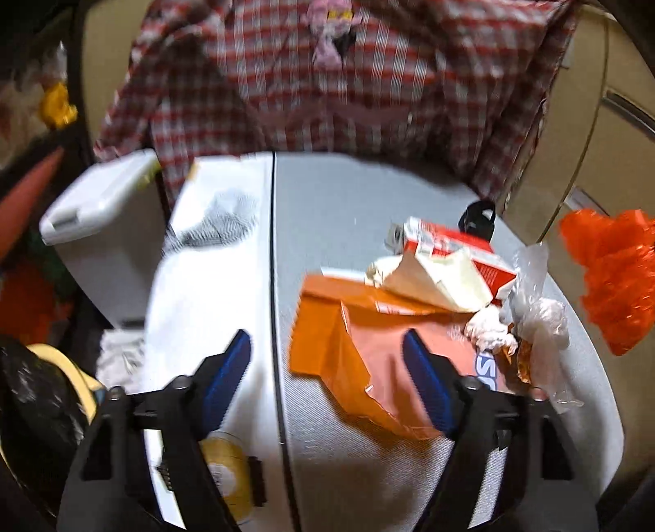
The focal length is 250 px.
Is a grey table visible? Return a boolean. True
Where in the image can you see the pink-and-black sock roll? Not visible.
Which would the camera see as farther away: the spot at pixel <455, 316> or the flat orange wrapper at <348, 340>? spot at pixel <455, 316>
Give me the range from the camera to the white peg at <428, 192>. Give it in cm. Can't see any white peg.
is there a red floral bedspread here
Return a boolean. False
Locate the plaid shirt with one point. <327, 102>
